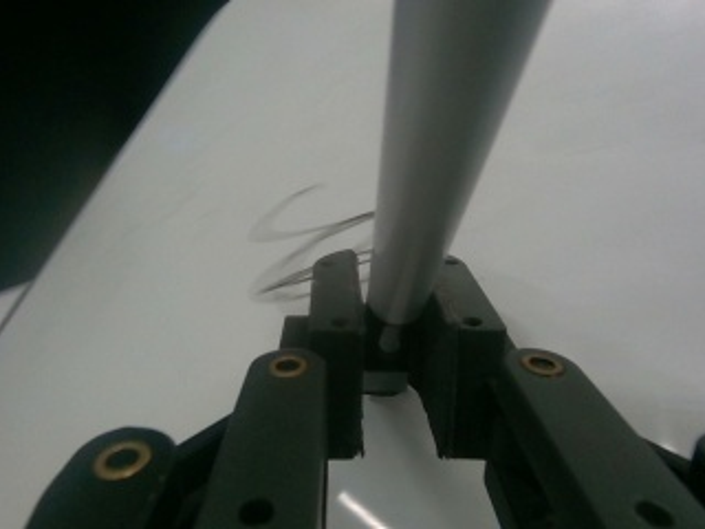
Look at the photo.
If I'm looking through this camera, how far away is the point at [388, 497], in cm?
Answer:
approximately 9.1 centimeters
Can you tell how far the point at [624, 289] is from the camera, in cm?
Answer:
approximately 10.2 centimeters
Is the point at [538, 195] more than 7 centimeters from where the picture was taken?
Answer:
yes
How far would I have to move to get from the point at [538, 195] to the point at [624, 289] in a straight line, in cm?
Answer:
approximately 3.2 centimeters
